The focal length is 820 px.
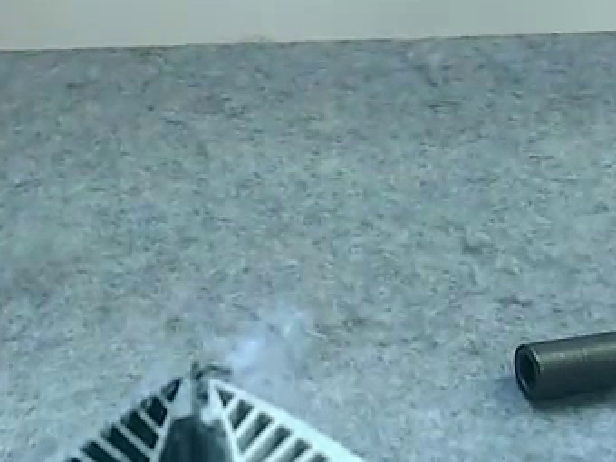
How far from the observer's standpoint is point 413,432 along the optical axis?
259 mm

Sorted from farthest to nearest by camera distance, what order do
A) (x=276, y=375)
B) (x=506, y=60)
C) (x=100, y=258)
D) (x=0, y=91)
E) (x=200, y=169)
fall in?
(x=506, y=60)
(x=0, y=91)
(x=200, y=169)
(x=100, y=258)
(x=276, y=375)

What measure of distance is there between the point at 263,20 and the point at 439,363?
0.787ft

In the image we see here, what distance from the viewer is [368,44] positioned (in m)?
0.454

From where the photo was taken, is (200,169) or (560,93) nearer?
(200,169)

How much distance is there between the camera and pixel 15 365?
0.887 ft

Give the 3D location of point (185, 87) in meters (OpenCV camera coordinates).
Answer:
(-0.062, -0.073, 0.413)

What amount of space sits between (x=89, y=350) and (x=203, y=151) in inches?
4.97

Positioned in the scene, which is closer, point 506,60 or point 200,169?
point 200,169

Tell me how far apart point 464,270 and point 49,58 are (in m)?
0.252

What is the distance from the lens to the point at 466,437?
25.8cm

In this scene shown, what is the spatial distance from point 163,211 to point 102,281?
0.157 ft

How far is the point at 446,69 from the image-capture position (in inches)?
17.14

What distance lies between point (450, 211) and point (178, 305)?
12.3cm

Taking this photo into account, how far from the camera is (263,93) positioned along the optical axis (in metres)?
0.413

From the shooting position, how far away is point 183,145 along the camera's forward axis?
374mm

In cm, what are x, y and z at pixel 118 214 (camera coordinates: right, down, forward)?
(-7.9, -0.7, 33.5)

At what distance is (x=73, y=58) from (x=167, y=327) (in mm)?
206

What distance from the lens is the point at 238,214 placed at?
0.338 metres

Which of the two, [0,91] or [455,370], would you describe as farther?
[0,91]

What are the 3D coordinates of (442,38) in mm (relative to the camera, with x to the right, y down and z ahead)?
(74, -106, 462)

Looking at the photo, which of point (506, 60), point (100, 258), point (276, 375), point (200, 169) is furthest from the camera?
point (506, 60)

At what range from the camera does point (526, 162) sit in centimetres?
37.4
